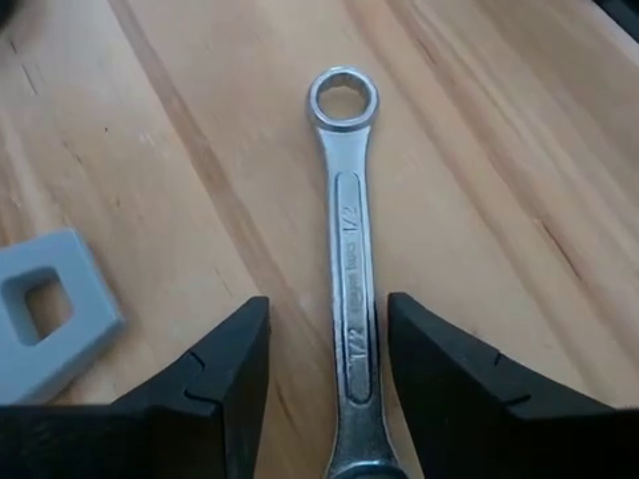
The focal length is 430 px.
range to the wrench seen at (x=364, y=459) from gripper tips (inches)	1.3
